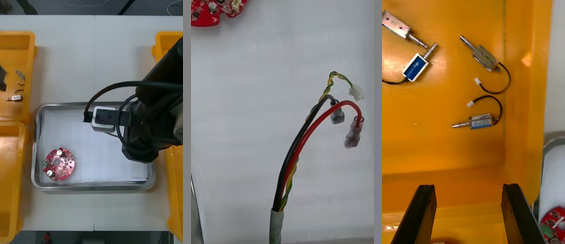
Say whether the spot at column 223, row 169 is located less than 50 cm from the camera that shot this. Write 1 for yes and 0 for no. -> 1
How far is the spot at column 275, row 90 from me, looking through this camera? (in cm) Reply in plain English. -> The spot at column 275, row 90 has a depth from the camera of 23.9 cm.
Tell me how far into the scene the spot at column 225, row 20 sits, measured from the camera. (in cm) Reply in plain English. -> The distance from the camera to the spot at column 225, row 20 is 23.2 cm.
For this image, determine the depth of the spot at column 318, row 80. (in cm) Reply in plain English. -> Along the camera's viewing axis, the spot at column 318, row 80 is 23.8 cm out.
